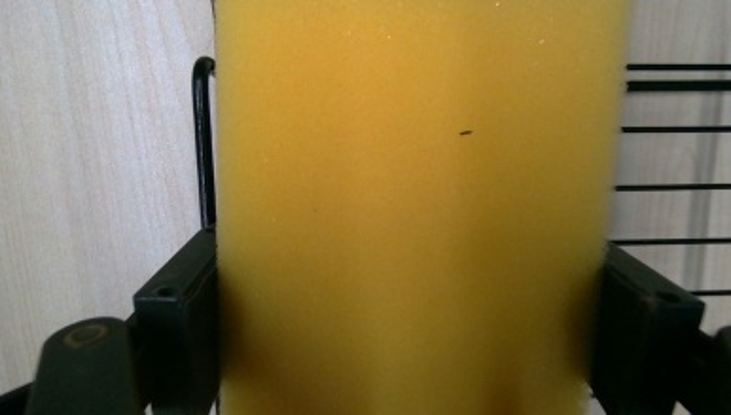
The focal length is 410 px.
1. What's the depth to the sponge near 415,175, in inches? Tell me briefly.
From the viewpoint of this photo, the sponge near 415,175 is 2.3 in away.
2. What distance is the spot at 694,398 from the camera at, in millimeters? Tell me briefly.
The distance between the lens and the spot at 694,398 is 62 mm.
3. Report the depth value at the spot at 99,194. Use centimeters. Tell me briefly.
In this image, the depth of the spot at 99,194 is roughly 15.2 cm.
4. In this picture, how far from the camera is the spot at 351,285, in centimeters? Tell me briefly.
The range from the camera to the spot at 351,285 is 6.1 cm.
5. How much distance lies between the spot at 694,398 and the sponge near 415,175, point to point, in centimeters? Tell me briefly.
Going straight from the spot at 694,398 to the sponge near 415,175 covers 5.3 cm.
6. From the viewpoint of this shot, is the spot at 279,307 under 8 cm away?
yes
